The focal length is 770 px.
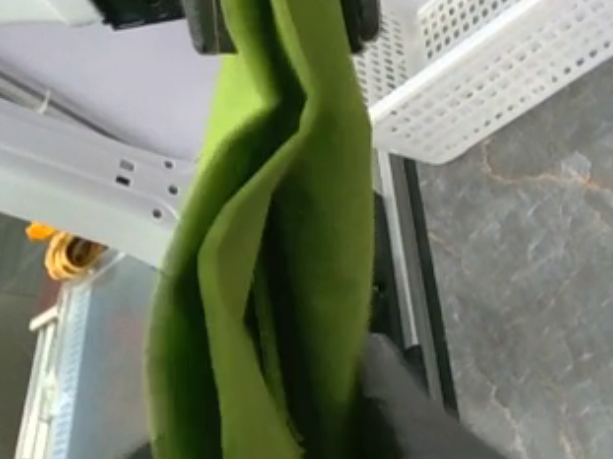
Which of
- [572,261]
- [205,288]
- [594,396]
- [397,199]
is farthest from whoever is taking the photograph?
[397,199]

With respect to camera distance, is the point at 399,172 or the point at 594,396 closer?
the point at 594,396

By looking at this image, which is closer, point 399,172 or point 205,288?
point 205,288

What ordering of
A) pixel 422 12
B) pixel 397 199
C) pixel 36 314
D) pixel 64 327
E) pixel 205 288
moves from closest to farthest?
pixel 205 288
pixel 397 199
pixel 422 12
pixel 64 327
pixel 36 314

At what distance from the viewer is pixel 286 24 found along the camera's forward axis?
0.271 feet

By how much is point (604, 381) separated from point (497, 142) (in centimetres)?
20.1

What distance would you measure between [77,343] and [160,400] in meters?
0.885

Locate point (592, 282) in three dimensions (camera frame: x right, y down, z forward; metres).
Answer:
(0.166, 0.031, 0.442)

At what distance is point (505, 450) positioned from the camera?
0.436m

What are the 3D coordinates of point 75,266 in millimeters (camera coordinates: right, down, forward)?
(-285, 47, 963)

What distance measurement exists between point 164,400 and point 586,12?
44.1 cm

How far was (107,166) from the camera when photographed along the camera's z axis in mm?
442

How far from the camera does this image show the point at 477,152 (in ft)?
1.832

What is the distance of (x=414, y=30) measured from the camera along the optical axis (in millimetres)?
675

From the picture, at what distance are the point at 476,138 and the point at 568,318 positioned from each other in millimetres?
164

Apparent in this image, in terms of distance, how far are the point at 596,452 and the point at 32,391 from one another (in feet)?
2.464

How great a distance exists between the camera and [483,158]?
55.1 centimetres

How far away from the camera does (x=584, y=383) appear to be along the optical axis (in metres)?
0.418

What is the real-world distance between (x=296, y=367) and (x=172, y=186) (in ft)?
1.210

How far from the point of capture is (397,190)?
608mm

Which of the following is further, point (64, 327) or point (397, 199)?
point (64, 327)

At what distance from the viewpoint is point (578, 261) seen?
455mm

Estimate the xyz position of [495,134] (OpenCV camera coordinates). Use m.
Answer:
(0.136, -0.068, 0.552)
